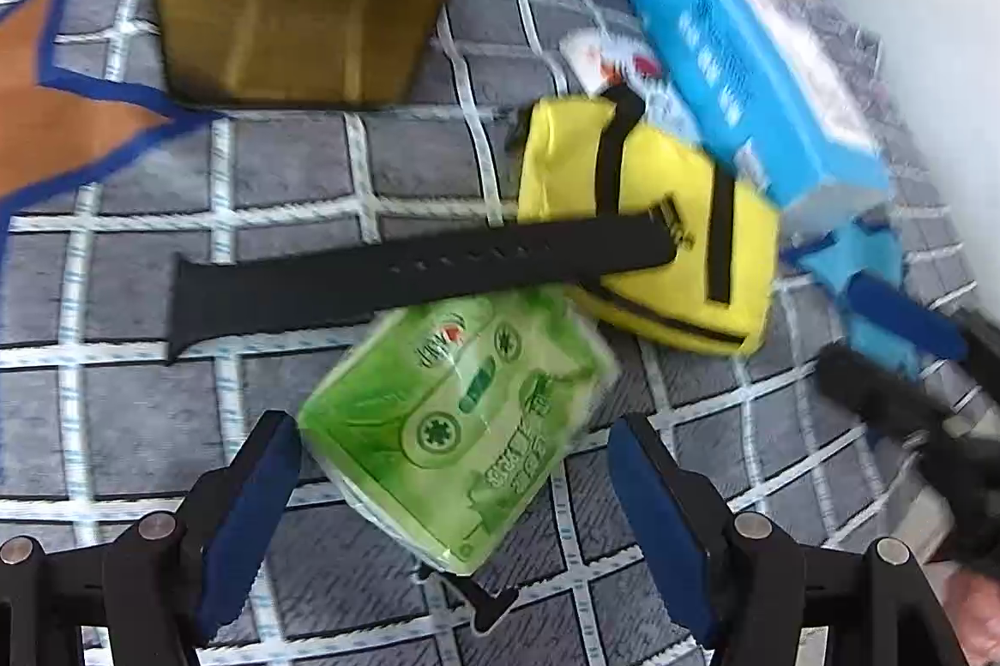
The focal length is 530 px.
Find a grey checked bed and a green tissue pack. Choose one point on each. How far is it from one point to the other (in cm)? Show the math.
Grey checked bed: pixel (325, 168), depth ≈ 15.5 cm
Green tissue pack: pixel (464, 417), depth ≈ 11.5 cm
Difference in the image plane ≈ 7.7 cm
Depth difference = 15.5 − 11.5 = 4.0 cm
Distance = √(difference in the image plane² + depth difference²) = √(7.7² + 4.0²) = 8.7 cm
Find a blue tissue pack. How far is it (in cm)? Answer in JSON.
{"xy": [756, 91], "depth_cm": 18.8}
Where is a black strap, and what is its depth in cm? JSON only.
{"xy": [411, 271], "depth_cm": 12.6}
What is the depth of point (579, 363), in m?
0.133
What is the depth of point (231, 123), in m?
0.150
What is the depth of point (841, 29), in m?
0.427
